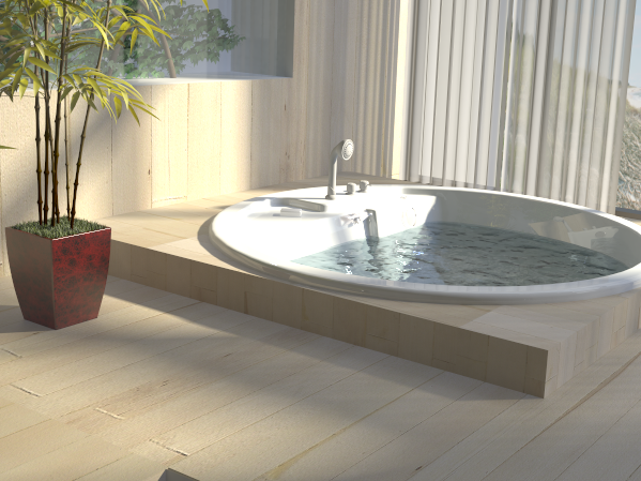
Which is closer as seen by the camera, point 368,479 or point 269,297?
point 368,479

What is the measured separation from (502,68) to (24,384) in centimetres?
292

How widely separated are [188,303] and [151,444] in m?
0.94

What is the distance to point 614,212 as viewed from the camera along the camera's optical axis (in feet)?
13.8

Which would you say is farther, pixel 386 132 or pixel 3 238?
pixel 386 132

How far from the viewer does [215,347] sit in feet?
8.49

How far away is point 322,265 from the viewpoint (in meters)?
3.34

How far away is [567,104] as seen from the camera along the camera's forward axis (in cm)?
431

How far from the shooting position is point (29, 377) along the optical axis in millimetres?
2368

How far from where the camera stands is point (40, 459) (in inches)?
77.4

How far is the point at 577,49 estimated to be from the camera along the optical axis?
4.18 meters

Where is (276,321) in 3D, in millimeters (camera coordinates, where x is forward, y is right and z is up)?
(2792, -125, -236)

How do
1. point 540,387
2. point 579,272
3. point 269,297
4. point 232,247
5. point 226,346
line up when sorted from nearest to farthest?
point 540,387
point 226,346
point 269,297
point 232,247
point 579,272

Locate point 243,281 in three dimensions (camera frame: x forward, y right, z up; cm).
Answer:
(285, -23, -12)

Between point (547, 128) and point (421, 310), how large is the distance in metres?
2.12

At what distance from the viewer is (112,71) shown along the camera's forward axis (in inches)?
136

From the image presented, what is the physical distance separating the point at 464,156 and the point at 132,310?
2.31 m

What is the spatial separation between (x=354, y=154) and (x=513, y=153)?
0.77 meters

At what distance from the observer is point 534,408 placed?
2.23m

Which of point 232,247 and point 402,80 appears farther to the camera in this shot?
point 402,80

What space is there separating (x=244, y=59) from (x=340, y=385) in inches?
78.4

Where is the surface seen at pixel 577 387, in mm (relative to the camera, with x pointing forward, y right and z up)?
(2364, 650, -372)

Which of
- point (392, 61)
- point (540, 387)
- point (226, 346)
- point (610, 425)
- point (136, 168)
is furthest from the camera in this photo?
point (392, 61)
